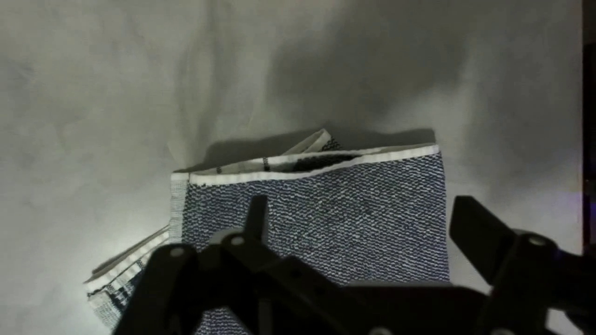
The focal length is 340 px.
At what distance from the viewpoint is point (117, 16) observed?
10.58 inches

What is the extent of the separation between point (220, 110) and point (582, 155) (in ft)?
1.22

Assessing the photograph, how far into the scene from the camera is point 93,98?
270mm

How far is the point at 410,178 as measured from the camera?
0.987 feet

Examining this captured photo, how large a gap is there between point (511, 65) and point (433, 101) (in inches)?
3.54

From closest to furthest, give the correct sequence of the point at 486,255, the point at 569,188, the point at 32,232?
the point at 486,255 → the point at 32,232 → the point at 569,188

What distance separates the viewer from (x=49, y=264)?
0.27m

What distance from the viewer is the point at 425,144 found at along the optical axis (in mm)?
313

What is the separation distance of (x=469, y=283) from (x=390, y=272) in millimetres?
112

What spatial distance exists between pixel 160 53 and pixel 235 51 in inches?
2.37

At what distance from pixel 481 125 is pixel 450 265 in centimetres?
14.4

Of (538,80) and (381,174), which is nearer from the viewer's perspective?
(381,174)

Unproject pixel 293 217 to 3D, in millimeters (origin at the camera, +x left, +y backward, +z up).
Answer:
(5, -287, -40)

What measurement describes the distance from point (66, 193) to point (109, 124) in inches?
2.52

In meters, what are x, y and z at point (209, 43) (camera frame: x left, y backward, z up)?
(0.074, -0.283, 0.104)

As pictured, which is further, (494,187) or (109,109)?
(494,187)

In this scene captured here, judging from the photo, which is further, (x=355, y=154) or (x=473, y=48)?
(x=473, y=48)

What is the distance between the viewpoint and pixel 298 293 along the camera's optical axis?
8.4 centimetres

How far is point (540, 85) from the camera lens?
34.4 cm

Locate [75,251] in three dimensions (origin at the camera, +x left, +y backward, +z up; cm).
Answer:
(18.1, -27.6, -6.6)

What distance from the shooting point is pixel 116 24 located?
26.9 cm

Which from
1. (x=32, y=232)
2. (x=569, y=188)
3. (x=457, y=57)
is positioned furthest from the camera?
(x=569, y=188)

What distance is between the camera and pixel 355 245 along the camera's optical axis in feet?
0.97
